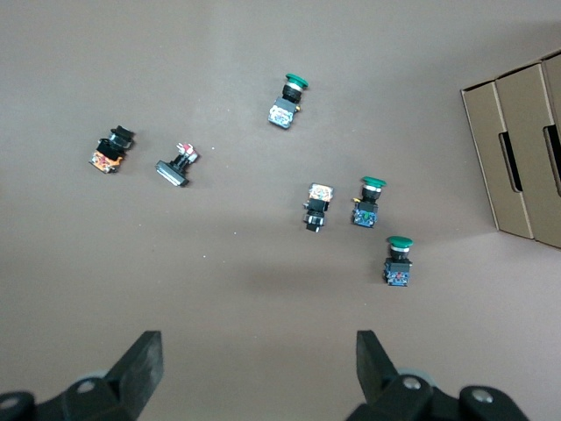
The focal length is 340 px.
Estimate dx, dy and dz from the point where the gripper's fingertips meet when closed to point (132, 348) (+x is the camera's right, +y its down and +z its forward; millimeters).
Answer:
(-47, -7, -33)

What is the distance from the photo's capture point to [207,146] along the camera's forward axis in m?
0.553

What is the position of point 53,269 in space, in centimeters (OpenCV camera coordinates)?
(-40.1, 10.1, 58.6)

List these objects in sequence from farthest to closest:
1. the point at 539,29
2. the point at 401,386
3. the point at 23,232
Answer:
1. the point at 23,232
2. the point at 539,29
3. the point at 401,386

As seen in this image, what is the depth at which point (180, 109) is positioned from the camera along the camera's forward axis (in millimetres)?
545

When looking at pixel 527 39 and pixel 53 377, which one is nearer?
pixel 527 39

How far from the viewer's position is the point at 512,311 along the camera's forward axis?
582mm

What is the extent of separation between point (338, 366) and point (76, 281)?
48.5cm

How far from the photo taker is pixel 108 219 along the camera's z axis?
0.572m

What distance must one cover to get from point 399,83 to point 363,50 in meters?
0.077

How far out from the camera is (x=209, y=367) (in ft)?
1.984

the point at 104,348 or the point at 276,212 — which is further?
the point at 104,348

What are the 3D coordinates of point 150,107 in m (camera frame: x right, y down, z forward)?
(-0.214, -0.169, 0.545)

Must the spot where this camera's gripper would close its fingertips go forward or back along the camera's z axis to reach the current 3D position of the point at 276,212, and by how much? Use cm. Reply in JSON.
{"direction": "forward", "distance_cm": 40.2}

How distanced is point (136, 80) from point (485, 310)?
0.701 meters

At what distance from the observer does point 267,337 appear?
23.45 inches

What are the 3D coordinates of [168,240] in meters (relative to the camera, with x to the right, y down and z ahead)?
(-0.194, 0.049, 0.575)

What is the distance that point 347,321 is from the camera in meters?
0.589

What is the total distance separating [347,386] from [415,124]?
0.469 meters

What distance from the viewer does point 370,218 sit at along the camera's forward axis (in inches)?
21.18

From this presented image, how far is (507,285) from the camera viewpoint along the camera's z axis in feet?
1.889

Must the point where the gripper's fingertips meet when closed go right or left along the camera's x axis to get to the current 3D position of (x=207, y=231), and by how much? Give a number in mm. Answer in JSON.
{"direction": "left", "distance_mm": 116}

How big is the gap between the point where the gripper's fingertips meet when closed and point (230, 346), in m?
0.477

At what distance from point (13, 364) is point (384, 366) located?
29.64 inches

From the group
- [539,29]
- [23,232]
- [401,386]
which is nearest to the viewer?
[401,386]

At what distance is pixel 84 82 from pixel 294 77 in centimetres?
33.8
